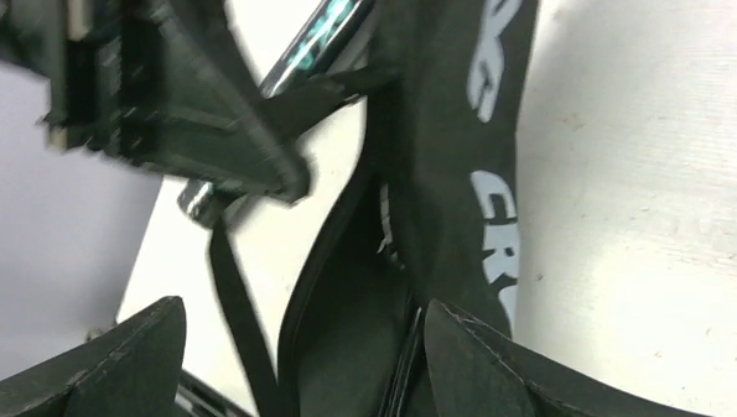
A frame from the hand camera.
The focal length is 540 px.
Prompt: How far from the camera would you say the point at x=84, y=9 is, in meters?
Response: Around 0.188 m.

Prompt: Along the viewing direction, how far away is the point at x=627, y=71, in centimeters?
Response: Around 43.4 cm.

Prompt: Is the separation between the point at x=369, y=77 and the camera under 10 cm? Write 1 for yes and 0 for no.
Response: 0

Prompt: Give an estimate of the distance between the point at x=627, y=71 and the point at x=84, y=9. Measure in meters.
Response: Around 0.387 m.

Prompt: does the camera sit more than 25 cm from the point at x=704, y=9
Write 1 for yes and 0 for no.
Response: 1

